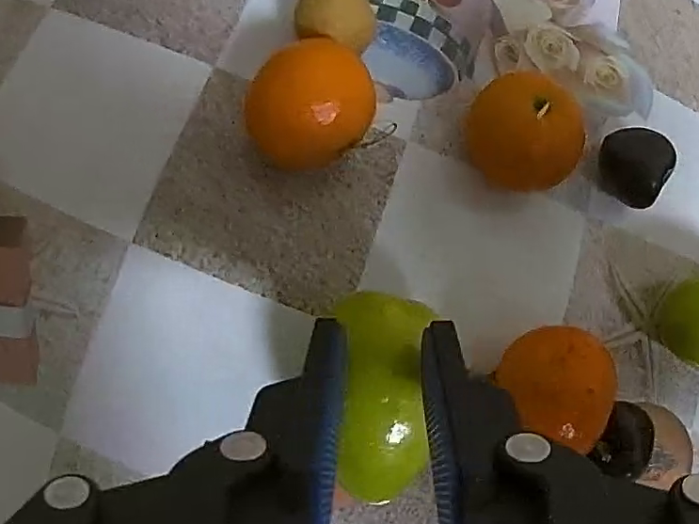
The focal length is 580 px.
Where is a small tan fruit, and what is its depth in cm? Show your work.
Position in the image: (335, 14)
Edges: (297, 2), (376, 27)
Size in the image = sqrt((376 - 297)^2 + (27 - 2)^2) = 83 px
Real size ≈ 2.6 cm
Distance from the camera = focal length * real size / size in the image = 580 * 2.6 / 83 = 18.2 cm
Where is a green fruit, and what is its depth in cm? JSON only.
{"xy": [382, 426], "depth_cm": 12.4}
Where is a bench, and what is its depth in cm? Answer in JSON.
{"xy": [217, 238], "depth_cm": 16.4}
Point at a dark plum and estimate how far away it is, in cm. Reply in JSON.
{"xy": [628, 437], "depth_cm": 15.0}
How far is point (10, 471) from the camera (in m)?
0.130
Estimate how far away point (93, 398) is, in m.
0.143
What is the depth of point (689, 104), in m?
0.213
